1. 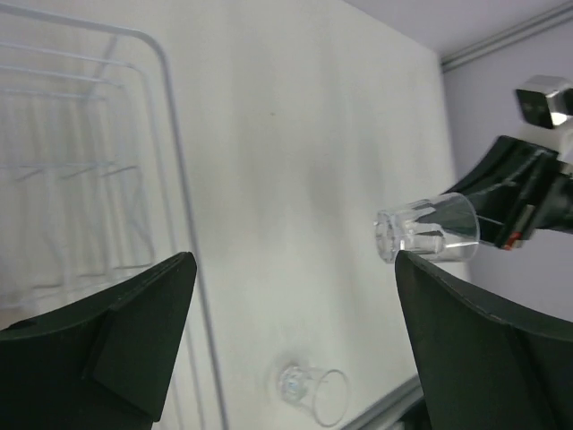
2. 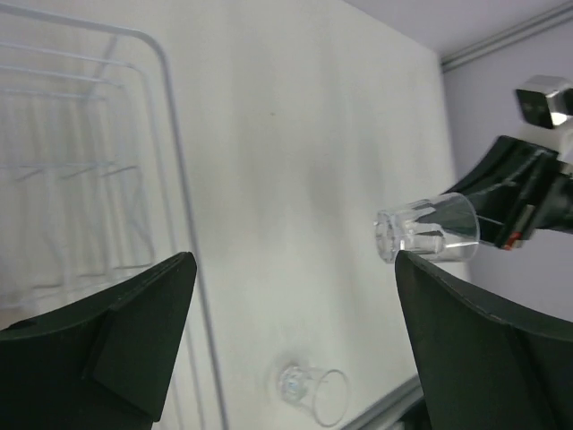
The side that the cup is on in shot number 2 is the right.
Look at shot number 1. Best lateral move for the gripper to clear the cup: left.
